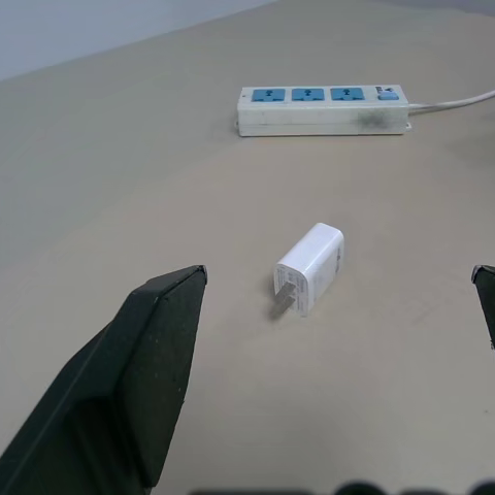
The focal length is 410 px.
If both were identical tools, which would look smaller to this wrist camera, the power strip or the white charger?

the power strip

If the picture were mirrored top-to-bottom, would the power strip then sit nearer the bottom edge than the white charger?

yes

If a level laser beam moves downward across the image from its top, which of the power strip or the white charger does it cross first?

the power strip

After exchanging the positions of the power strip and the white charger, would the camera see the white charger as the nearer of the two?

no

